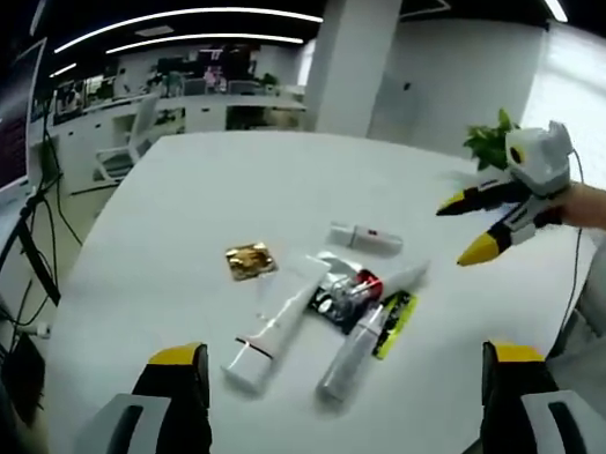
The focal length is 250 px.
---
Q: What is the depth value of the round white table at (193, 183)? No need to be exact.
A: Approximately 21 in.
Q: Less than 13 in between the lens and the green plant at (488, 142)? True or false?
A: False.
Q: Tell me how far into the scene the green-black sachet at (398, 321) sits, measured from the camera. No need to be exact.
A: Approximately 11 in.
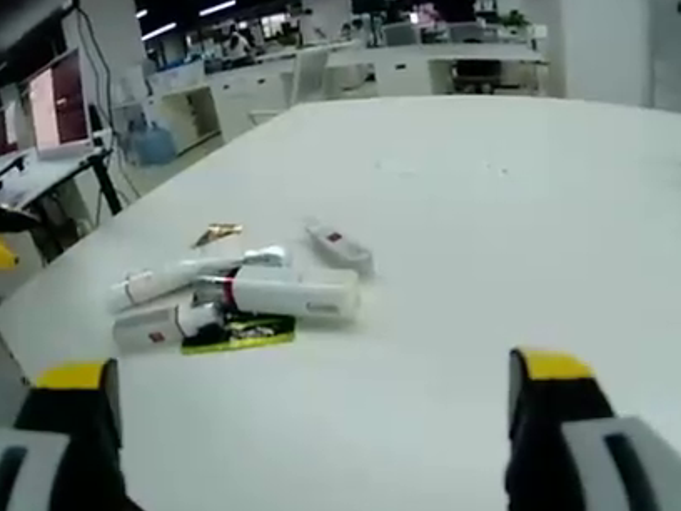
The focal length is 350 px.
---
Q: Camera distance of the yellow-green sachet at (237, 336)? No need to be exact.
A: Approximately 13 in.
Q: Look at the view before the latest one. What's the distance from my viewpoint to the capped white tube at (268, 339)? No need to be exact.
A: Approximately 8 in.
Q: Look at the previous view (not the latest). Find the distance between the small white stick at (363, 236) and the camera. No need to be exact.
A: Approximately 15 in.
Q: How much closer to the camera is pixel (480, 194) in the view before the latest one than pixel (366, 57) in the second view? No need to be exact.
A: 83 in.
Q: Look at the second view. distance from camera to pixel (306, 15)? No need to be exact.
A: Approximately 172 in.
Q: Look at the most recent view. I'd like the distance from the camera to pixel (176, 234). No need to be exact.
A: Approximately 20 in.
